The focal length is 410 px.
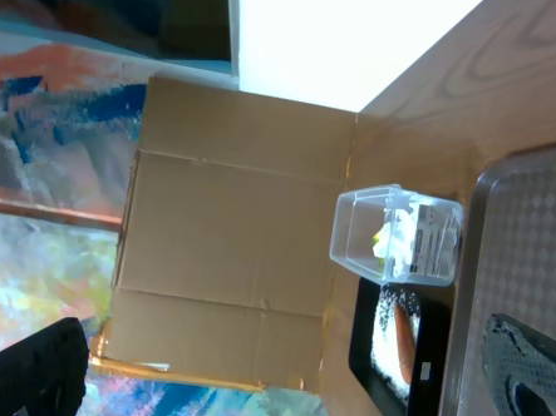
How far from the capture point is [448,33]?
25.95 inches

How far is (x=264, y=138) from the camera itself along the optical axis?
1.16 metres

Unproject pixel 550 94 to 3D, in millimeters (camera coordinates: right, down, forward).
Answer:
(274, -115, 407)

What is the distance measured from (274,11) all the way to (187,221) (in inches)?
24.51

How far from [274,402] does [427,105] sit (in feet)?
2.93

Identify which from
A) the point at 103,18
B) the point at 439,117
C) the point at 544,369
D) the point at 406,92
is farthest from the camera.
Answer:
the point at 103,18

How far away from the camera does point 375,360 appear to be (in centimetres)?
74.7

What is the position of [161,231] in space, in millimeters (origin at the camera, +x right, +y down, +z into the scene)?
(-325, 64, 1130)

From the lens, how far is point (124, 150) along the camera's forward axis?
1.13 meters

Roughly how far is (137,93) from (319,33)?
1.983 ft

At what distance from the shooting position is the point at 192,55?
1.11 meters

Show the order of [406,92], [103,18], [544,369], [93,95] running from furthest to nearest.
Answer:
[93,95]
[103,18]
[406,92]
[544,369]

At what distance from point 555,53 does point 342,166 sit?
0.78 m

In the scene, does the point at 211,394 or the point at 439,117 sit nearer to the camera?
the point at 439,117

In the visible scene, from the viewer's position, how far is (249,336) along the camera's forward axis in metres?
1.14

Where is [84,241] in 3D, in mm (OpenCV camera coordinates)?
(-533, 92, 1115)

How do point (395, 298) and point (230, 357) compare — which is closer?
point (395, 298)

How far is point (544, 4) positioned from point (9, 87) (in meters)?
1.24

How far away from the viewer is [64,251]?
111.0 centimetres

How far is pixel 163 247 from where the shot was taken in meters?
1.13

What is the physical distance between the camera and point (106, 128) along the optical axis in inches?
44.32

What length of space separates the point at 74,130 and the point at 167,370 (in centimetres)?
71.1

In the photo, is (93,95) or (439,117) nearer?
(439,117)
